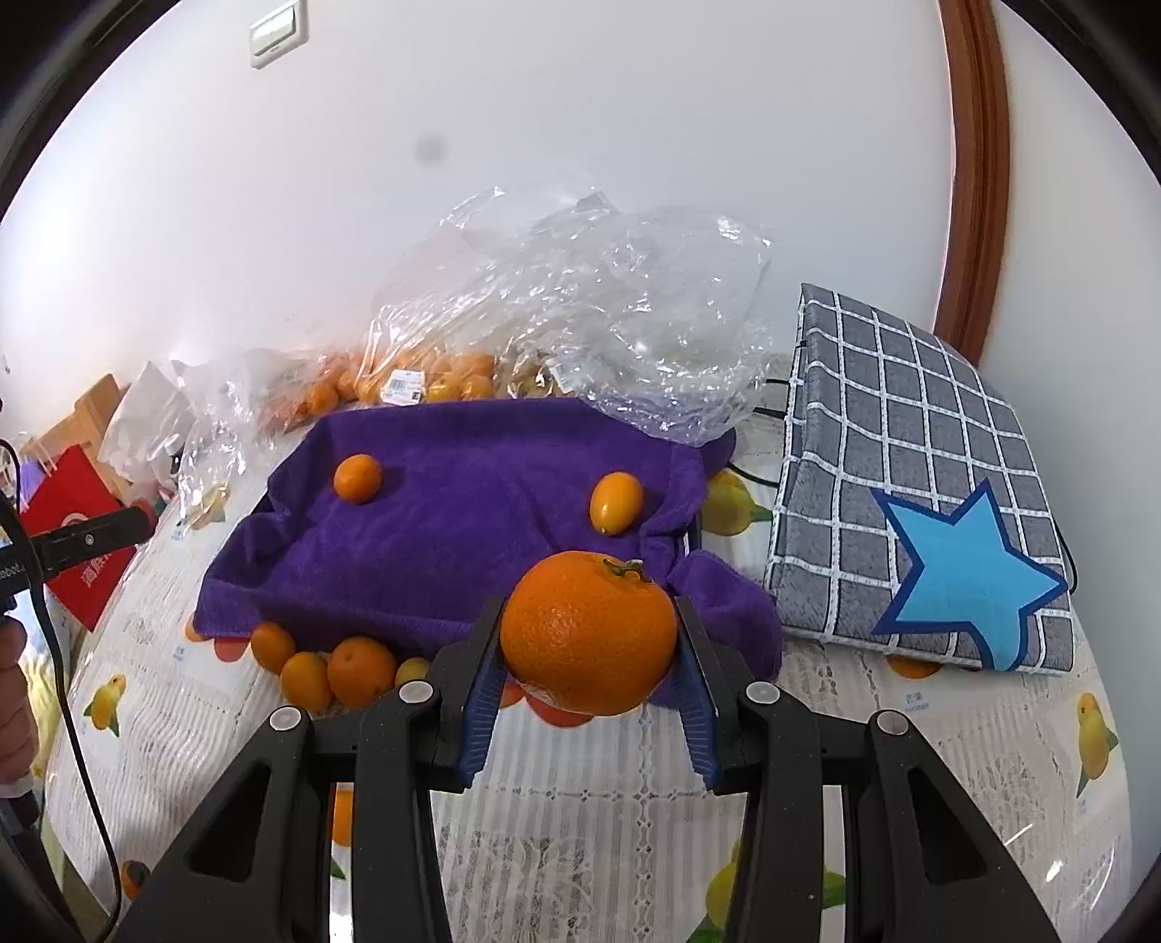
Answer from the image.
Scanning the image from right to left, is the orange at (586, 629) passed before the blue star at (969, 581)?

no

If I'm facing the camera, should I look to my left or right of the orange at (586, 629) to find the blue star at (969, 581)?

left

